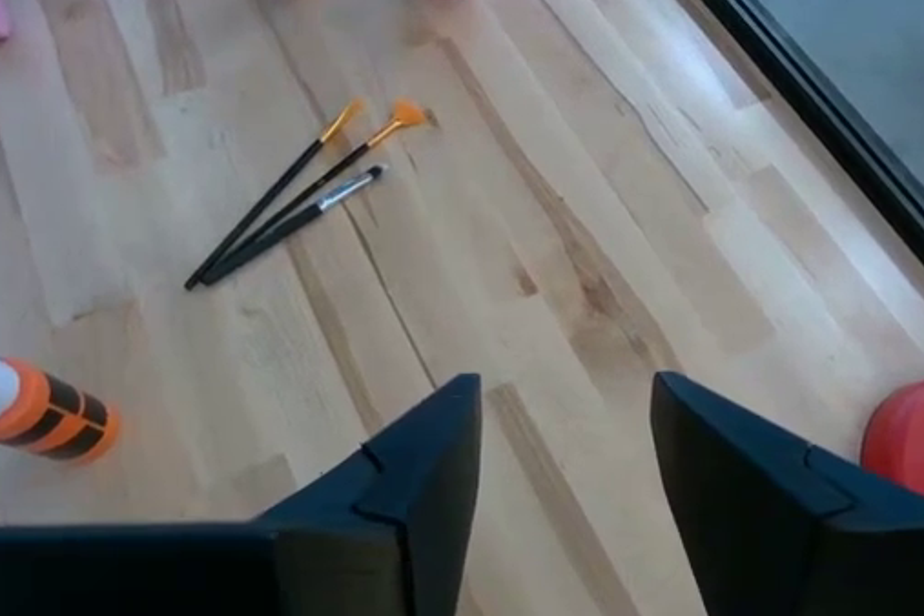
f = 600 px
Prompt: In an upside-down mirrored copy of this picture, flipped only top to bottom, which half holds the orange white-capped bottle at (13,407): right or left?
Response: left

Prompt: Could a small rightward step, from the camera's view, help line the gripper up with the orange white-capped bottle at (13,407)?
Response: no

